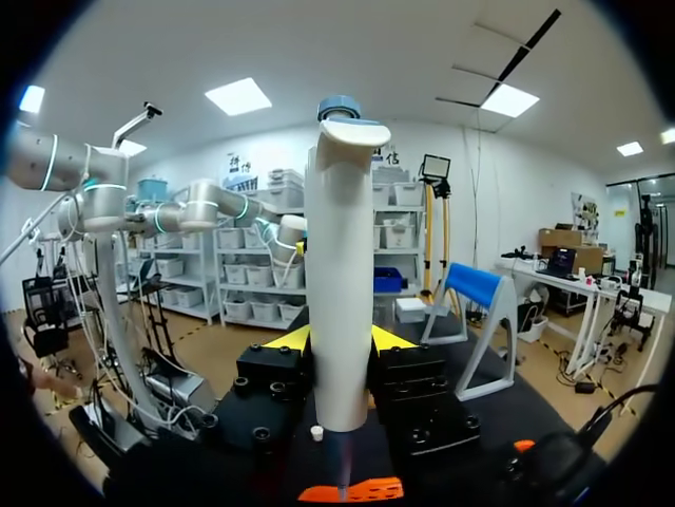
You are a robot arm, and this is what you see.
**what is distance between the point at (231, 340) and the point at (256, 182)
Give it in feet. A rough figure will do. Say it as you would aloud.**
seven feet

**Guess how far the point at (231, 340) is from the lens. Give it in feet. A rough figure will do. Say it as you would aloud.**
seven feet

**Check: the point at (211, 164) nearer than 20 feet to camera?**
yep

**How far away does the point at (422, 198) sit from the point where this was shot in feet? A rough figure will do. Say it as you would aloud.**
seven feet

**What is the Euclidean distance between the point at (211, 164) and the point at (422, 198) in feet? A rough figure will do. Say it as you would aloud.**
ten feet

